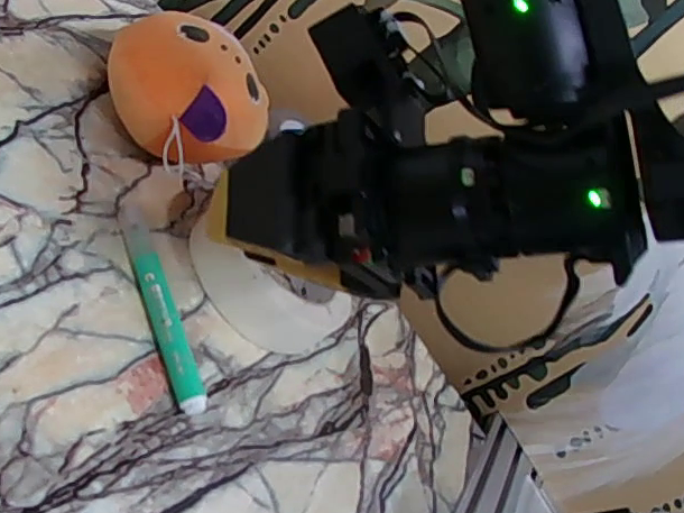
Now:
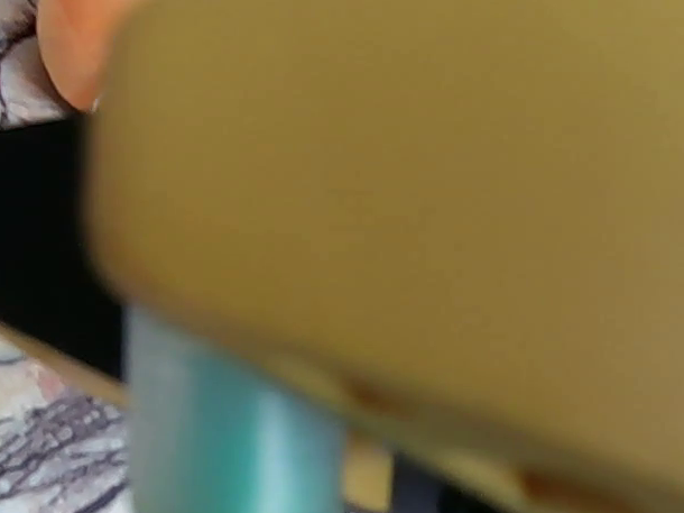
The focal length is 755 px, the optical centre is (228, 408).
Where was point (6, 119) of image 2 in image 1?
[88, 169]
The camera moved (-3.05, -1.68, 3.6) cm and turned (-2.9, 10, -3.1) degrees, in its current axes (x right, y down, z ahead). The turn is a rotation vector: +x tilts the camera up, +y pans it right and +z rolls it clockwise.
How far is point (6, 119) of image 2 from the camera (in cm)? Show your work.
Same point in image 1: (88, 169)
Lens distortion: too large to triangulate
Depth ~ 37.7 cm
